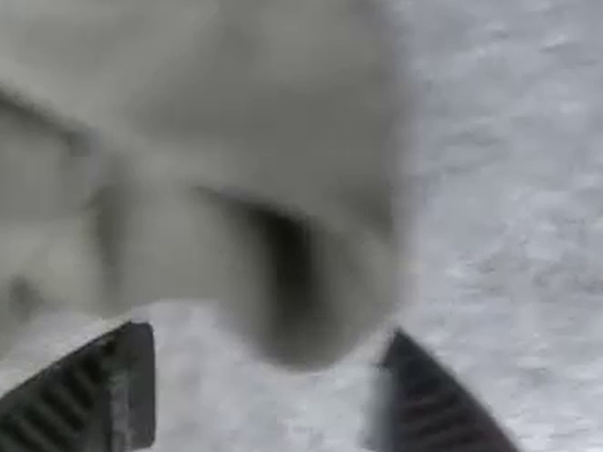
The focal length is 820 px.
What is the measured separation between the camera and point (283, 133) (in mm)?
146

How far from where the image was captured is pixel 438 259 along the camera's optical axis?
17.6 cm

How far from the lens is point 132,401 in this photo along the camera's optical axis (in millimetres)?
121

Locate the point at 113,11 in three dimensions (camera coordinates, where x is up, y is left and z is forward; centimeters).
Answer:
(3.6, 3.1, 13.4)

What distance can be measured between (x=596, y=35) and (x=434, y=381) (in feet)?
0.228

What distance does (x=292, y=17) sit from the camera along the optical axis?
142 millimetres

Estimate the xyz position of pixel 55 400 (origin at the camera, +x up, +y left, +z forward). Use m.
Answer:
(-0.024, 0.033, 0.110)

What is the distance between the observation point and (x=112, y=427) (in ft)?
0.393

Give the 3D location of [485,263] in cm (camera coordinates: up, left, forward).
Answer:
(-0.8, -3.8, 17.6)

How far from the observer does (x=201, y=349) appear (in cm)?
19.7

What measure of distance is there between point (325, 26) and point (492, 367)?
0.090 m

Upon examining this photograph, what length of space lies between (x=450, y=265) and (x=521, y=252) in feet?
0.046

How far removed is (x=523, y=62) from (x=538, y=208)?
32 millimetres

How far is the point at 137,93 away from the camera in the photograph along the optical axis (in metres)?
0.139

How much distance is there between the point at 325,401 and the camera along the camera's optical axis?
201 mm

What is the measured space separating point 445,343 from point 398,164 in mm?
48

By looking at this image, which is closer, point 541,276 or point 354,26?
point 354,26

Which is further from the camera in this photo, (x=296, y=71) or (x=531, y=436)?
(x=531, y=436)

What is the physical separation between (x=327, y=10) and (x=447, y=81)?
0.027 meters

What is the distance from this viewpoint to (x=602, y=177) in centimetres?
16.3
